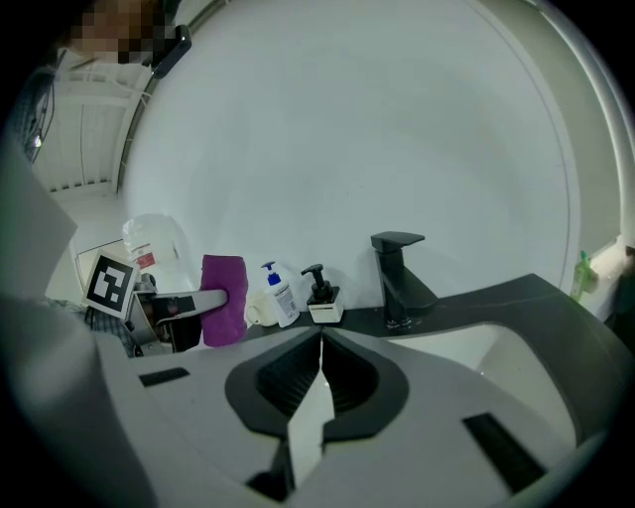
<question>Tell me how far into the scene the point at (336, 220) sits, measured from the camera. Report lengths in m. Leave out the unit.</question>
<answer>0.330</answer>
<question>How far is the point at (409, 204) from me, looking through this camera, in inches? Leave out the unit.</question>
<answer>10.6</answer>
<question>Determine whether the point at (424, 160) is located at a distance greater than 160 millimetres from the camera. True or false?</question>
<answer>True.</answer>
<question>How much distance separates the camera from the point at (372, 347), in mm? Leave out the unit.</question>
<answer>72</answer>
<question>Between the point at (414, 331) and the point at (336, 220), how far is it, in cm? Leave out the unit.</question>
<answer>28.3</answer>
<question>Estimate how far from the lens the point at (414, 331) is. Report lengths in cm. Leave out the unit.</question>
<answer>24.5</answer>
